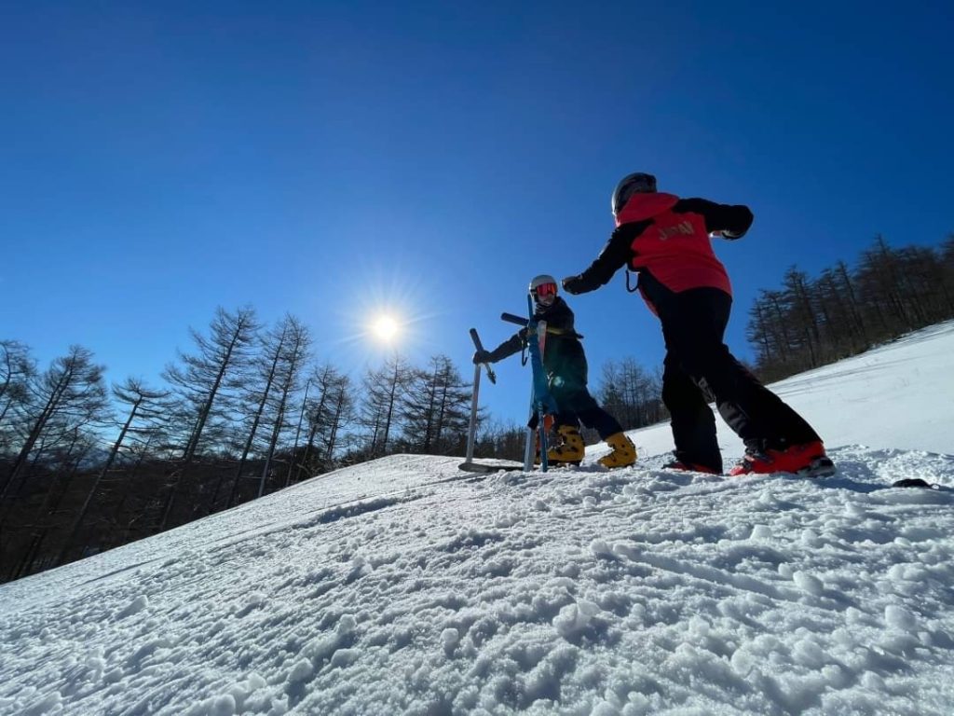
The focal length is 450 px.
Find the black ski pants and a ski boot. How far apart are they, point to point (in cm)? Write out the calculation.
Black ski pants: pixel (722, 380), depth ≈ 186.5 cm
Ski boot: pixel (787, 461), depth ≈ 166.0 cm
Difference in the image plane ≈ 31.5 cm
Depth difference = 186.5 - 166.0 = 20.5 cm
Straight-line distance = sqrt(difference in the image plane^2 + depth difference^2) = sqrt(31.5^2 + 20.5^2) = 37.6 cm
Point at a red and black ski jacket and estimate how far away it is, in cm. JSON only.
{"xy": [667, 244], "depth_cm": 212.7}
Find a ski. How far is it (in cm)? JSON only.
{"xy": [540, 378], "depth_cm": 313.7}
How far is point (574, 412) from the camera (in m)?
3.16
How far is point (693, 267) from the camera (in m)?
2.06
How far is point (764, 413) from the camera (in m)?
1.74
